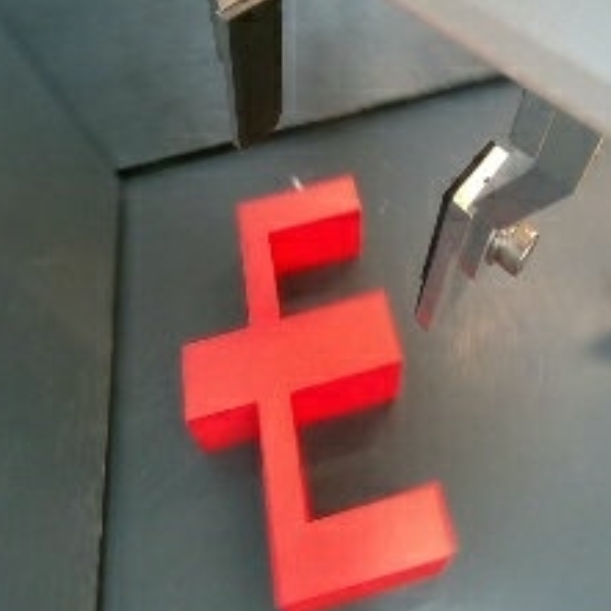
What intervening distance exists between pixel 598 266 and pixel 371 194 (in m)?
0.136

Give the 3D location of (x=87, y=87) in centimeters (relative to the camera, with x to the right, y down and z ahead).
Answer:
(-14.9, -11.2, 29.2)

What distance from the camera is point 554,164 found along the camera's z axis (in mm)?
93

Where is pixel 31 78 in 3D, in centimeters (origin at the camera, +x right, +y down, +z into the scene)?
(-17.6, -11.0, 27.5)

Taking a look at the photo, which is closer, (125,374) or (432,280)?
(432,280)

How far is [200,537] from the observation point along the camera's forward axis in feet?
0.656

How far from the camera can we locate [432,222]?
268mm

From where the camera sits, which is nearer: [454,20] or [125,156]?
[454,20]

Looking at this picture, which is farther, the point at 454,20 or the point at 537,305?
the point at 537,305

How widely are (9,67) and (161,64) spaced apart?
0.297 feet

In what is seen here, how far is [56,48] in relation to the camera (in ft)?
0.935

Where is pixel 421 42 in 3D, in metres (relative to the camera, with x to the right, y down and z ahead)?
(0.083, -0.142, 0.305)

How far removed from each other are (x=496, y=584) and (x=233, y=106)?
18.1cm

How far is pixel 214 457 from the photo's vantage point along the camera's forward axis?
0.216 meters

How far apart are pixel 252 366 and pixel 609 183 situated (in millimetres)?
242

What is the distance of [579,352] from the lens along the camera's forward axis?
0.223 m

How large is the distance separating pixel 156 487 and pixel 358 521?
0.335ft

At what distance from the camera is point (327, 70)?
0.303 metres

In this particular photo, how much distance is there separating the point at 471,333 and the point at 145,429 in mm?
177

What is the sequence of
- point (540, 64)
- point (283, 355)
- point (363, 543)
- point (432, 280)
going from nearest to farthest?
point (540, 64) → point (432, 280) → point (363, 543) → point (283, 355)

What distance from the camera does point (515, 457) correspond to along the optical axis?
20.4cm

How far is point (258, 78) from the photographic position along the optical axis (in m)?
0.161

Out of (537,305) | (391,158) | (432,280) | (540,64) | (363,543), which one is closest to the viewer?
(540,64)
